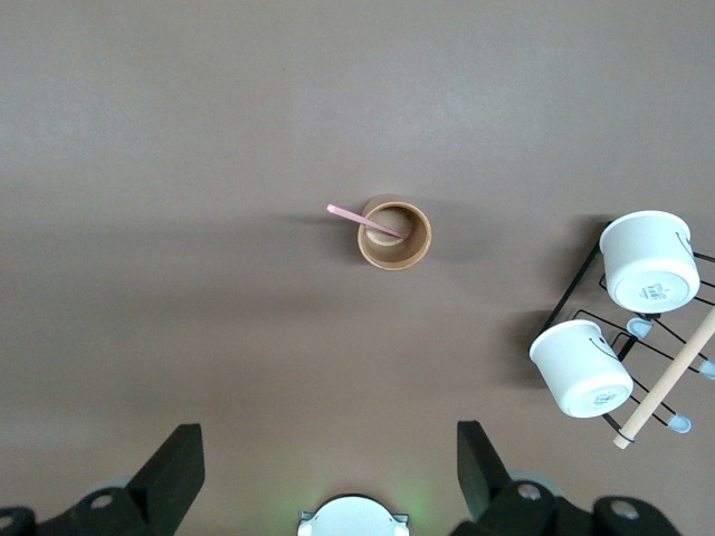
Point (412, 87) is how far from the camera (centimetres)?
56.1 centimetres
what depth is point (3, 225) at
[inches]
24.4 inches
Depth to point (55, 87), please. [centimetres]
57.0 centimetres
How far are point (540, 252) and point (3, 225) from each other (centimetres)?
77.3 centimetres
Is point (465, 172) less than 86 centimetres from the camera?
yes
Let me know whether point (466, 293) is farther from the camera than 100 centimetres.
no
